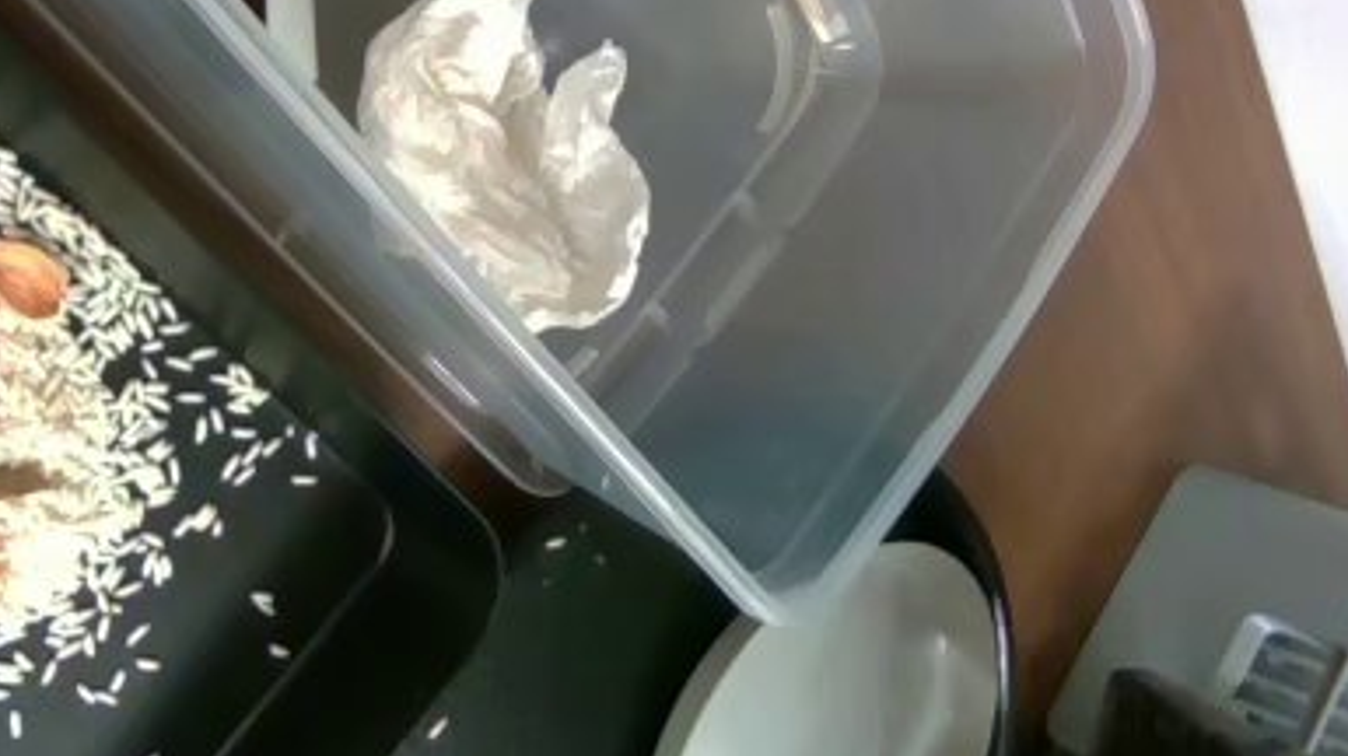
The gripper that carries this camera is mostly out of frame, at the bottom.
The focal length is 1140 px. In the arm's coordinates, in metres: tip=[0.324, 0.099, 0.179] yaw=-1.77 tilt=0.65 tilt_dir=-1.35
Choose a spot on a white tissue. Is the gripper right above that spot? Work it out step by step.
White tissue: at (509, 155)
Spot straight below the gripper: (49, 341)
Error right in the picture ≈ 0.091 m
Error up in the picture ≈ 0.040 m
Picture right, in the arm's axes = (cos(yaw), sin(yaw)) = (cos(-1.77), sin(-1.77)) = (-0.198, -0.980)
Picture up, in the arm's axes = (-sin(yaw), cos(yaw)) = (0.980, -0.198)
Move = error right × picture right + error up × picture up = 0.091 × (-0.198, -0.980) + 0.040 × (0.980, -0.198) = (0.021, -0.097) m
Target = tip + move = (0.324, 0.099) + (0.021, -0.097) = (0.345, 0.002) m
Length of the move = √(0.021² + (-0.097)²) = 0.099 m
Lined up (within 0.02 m)? 0.099 ≥ 0.02, so no
